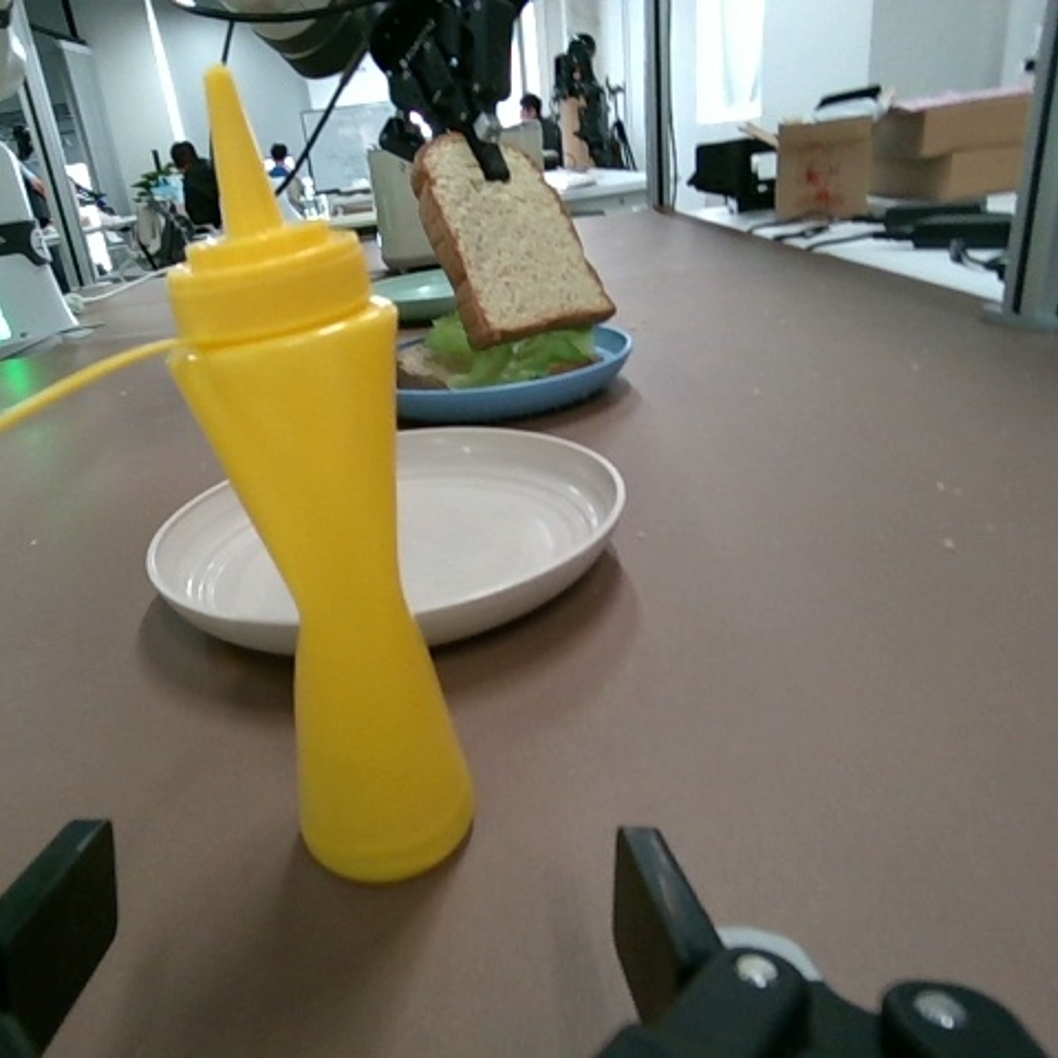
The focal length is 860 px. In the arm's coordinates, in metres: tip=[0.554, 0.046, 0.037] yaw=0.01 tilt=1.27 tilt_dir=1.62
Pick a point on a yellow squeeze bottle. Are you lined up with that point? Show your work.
Yellow squeeze bottle: pixel (283, 362)
Going straight down, the gripper lands at: (400, 974)
Gap right in the image ~ -0.002 m
Gap up in the image ~ 0.020 m
Image right, in the arm's axes = (cos(yaw), sin(yaw)) = (cos(0.01), sin(0.01)) = (1.000, 0.010)
Image up, in the arm's axes = (-sin(yaw), cos(yaw)) = (-0.010, 1.000)
Move = gap right * image right + gap up * image up = -0.002 * (1.000, 0.010) + 0.020 * (-0.010, 1.000) = (-0.002, 0.020) m
New position = tip + move = (0.554, 0.046) + (-0.002, 0.020) = (0.552, 0.066) m
Length of the move = sqrt((-0.002)**2 + 0.020**2) = 0.02010 m
Lined up (within 0.02 m)? 0.02010 >= 0.02, so no
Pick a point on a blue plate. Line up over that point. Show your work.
Blue plate: pixel (519, 397)
Going straight down, the gripper lands at: (400, 974)
Gap right in the image ~ 0.068 m
Gap up in the image ~ 0.375 m
Image right, in the arm's axes = (cos(yaw), sin(yaw)) = (cos(0.01), sin(0.01)) = (1.000, 0.010)
Image up, in the arm's axes = (-sin(yaw), cos(yaw)) = (-0.010, 1.000)
Move = gap right * image right + gap up * image up = 0.068 * (1.000, 0.010) + 0.375 * (-0.010, 1.000) = (0.064, 0.376) m
New position = tip + move = (0.554, 0.046) + (0.064, 0.376) = (0.618, 0.422) m
Length of the move = sqrt(0.064**2 + 0.376**2) = 0.381 m
Lined up to begin with (within 0.02 m)? 0.381 >= 0.02, so no
